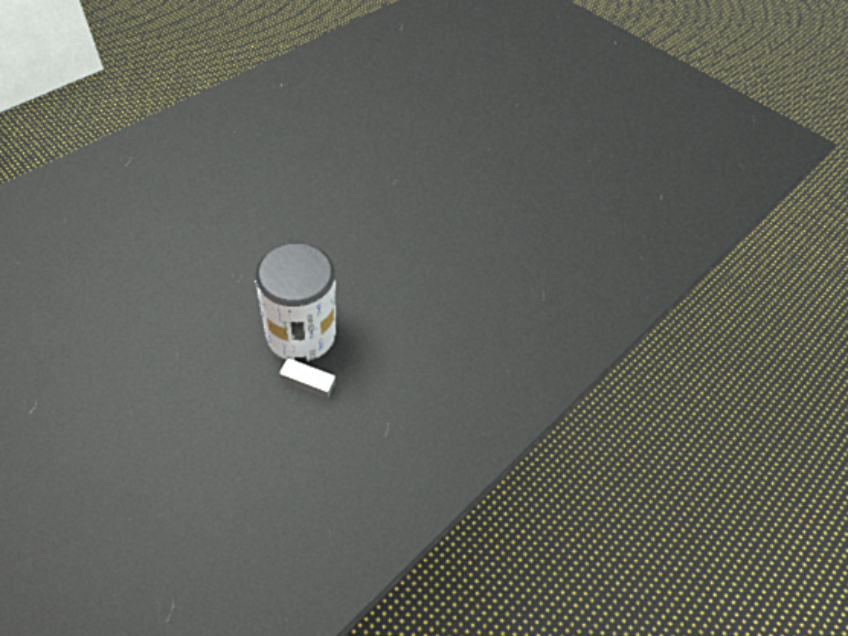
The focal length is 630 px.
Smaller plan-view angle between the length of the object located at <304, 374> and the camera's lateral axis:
19 degrees
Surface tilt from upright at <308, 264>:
90 degrees
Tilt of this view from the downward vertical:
34 degrees
